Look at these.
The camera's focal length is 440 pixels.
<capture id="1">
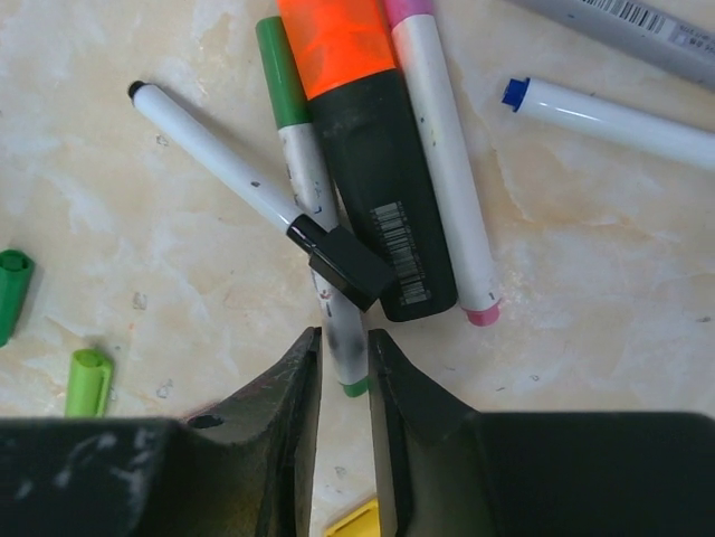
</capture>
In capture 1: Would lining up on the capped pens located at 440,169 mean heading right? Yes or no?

yes

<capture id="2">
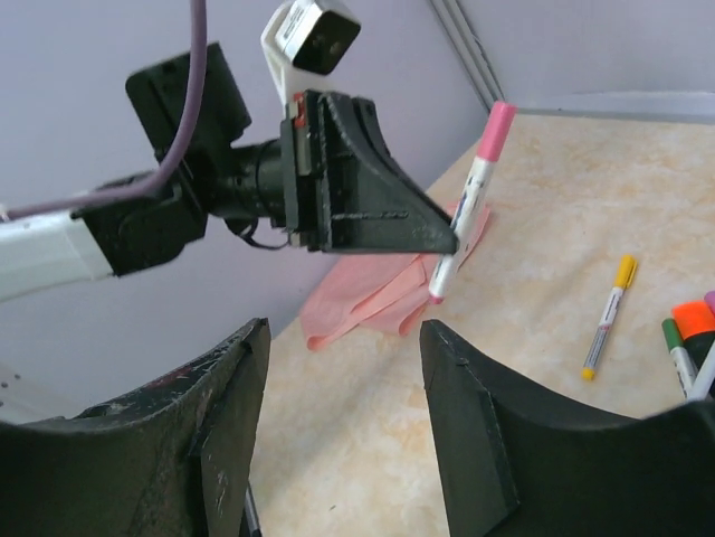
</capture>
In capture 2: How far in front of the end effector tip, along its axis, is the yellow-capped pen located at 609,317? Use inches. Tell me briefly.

Approx. 6.0 in.

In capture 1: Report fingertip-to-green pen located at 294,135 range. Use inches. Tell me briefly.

2.6 in away.

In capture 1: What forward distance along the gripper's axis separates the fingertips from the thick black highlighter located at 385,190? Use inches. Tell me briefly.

Around 0.8 in to go.

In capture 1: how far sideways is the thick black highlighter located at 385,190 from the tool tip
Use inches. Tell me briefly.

That's 0.5 in right.

